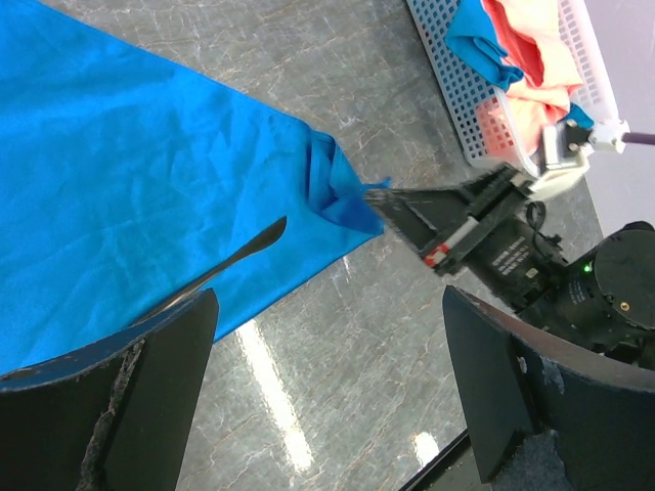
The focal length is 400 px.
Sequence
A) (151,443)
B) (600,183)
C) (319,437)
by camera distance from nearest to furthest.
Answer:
(151,443)
(319,437)
(600,183)

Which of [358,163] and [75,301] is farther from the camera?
[358,163]

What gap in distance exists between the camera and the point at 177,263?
345mm

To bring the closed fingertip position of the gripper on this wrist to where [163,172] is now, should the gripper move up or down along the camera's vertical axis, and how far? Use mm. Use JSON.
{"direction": "up", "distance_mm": 84}

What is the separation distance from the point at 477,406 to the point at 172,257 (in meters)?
0.293

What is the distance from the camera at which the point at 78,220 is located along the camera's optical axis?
1.023 ft

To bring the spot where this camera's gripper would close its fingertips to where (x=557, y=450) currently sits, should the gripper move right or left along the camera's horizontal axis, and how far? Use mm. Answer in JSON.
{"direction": "right", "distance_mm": 43}

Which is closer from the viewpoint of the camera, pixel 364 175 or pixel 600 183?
pixel 364 175

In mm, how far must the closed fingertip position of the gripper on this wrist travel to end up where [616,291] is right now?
167

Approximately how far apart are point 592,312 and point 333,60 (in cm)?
36.9

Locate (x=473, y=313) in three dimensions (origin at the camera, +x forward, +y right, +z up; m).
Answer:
(0.118, 0.041, -0.020)

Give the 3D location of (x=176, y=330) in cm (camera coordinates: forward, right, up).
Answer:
(11.1, -4.3, -2.3)

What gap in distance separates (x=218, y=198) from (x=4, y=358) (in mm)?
198

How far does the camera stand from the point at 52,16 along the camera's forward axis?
12.48 inches

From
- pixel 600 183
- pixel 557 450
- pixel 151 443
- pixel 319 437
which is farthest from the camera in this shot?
pixel 600 183

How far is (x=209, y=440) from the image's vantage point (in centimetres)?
34.5

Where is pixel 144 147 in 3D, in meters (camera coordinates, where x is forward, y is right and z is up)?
(0.343, -0.162, 0.085)

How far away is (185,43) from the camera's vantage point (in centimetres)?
37.2

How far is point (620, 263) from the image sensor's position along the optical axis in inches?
8.55

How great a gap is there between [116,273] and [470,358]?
0.971 ft

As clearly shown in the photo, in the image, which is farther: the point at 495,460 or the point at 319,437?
the point at 319,437

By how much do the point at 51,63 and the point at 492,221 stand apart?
1.187ft

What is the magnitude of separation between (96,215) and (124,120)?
0.278ft

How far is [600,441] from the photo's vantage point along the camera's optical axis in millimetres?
62

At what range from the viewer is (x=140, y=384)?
0.090m

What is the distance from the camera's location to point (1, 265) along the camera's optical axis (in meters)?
0.285

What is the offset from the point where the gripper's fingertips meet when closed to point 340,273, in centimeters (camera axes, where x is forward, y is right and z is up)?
(28.1, 0.9, -1.0)
